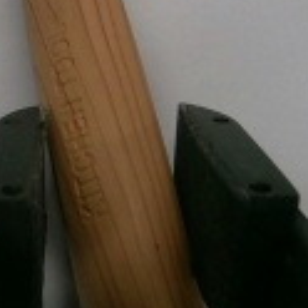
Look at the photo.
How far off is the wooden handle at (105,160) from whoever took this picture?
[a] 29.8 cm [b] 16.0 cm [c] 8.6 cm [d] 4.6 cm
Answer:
c
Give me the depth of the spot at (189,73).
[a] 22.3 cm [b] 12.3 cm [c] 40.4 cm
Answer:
b
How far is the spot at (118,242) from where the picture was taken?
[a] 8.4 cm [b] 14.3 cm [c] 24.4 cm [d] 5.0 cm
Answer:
a
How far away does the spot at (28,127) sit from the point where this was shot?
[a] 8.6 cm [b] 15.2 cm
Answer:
a
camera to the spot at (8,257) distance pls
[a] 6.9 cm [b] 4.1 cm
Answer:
a
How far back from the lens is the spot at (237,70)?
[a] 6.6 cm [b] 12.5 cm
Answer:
b
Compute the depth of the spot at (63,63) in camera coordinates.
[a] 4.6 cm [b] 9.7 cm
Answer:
b
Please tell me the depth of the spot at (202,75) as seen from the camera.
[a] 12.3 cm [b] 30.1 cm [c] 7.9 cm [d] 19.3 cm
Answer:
a
